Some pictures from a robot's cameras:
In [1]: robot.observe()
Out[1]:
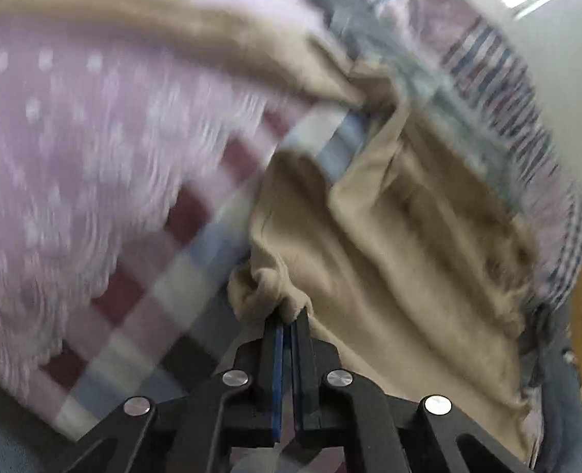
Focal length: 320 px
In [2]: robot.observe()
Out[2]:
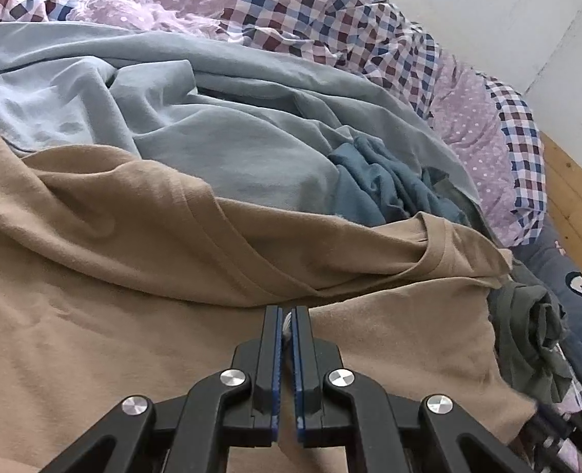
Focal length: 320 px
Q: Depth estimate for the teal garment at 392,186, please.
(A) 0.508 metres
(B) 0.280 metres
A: (B) 0.280 metres
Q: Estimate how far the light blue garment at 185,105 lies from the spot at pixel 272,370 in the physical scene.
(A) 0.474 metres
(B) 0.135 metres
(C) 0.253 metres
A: (C) 0.253 metres
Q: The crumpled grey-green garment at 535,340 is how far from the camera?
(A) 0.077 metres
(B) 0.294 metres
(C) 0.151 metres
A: (B) 0.294 metres
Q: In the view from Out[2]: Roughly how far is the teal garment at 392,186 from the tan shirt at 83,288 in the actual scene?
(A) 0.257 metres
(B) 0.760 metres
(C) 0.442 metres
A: (A) 0.257 metres
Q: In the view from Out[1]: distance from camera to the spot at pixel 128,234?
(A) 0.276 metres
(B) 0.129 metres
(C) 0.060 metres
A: (B) 0.129 metres
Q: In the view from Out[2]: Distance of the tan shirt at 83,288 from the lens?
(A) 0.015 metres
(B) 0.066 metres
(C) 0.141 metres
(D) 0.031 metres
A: (C) 0.141 metres
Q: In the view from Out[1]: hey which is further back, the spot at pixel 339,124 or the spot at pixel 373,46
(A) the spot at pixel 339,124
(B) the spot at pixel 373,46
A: (B) the spot at pixel 373,46
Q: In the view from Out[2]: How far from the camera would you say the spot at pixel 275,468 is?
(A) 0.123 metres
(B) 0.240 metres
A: (A) 0.123 metres
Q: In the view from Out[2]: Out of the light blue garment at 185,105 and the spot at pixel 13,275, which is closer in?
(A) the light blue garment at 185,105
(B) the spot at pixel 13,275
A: (B) the spot at pixel 13,275
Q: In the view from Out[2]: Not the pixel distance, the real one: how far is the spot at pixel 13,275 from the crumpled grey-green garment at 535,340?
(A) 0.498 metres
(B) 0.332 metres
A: (A) 0.498 metres
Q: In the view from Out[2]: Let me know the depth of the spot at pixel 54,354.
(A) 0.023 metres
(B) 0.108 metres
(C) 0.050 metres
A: (B) 0.108 metres
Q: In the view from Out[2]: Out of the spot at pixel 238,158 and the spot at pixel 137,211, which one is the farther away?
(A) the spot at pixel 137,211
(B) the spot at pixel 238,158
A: (B) the spot at pixel 238,158
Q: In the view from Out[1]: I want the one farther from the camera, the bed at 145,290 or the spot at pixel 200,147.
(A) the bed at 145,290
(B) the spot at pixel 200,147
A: (B) the spot at pixel 200,147
